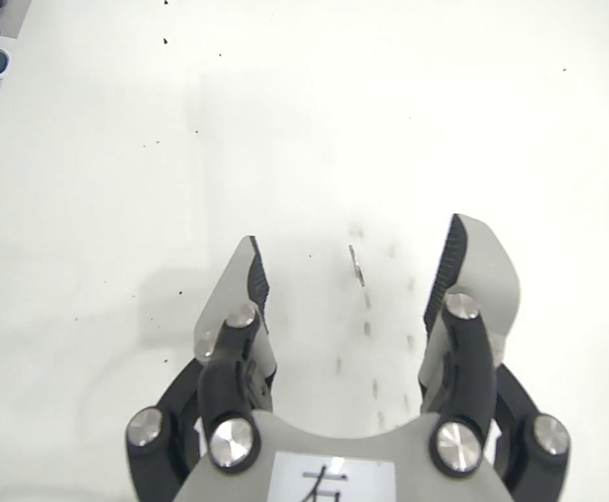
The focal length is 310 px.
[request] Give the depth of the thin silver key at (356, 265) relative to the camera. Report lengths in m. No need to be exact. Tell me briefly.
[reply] The range from the camera to the thin silver key at (356, 265) is 0.16 m.
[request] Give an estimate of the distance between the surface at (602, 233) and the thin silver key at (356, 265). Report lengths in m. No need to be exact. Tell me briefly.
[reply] Going straight from the surface at (602, 233) to the thin silver key at (356, 265) covers 0.16 m.
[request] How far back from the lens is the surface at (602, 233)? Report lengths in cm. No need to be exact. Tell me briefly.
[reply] The distance from the camera to the surface at (602, 233) is 17 cm.
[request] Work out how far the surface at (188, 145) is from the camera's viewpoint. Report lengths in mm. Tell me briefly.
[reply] From the lens, the surface at (188, 145) is about 165 mm away.
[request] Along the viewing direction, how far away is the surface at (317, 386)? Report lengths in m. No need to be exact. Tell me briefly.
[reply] The depth of the surface at (317, 386) is 0.15 m.
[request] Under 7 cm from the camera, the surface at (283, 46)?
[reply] No.
